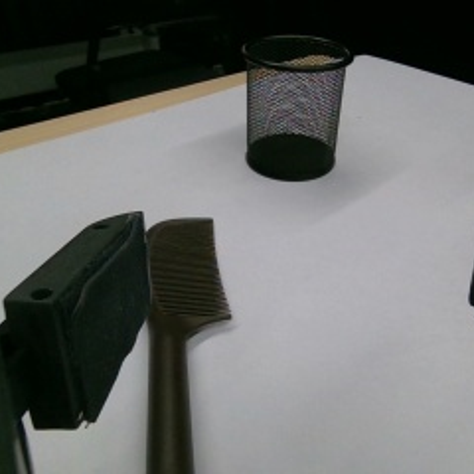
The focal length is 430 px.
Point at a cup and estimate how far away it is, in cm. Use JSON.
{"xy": [295, 107], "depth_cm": 33.3}
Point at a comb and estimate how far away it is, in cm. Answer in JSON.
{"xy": [180, 297], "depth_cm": 25.3}
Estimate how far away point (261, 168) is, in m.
0.376
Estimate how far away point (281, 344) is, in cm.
23.6
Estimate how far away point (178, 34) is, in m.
1.912
